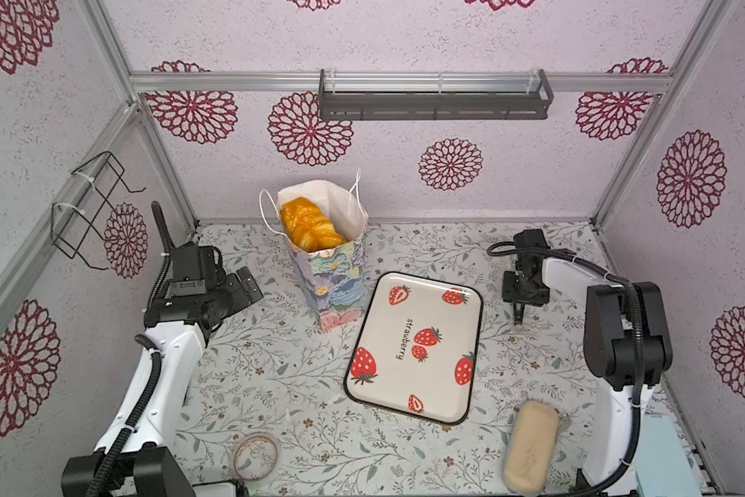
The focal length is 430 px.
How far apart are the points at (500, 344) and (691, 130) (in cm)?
62.0
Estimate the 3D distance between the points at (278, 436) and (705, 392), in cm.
88.2
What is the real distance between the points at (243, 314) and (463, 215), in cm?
67.8
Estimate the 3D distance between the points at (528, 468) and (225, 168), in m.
0.987
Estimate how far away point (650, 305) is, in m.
0.587
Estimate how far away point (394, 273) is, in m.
1.110
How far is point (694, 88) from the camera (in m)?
0.926
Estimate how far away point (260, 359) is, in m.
0.968
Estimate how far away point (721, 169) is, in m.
0.851
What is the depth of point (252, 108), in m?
1.009
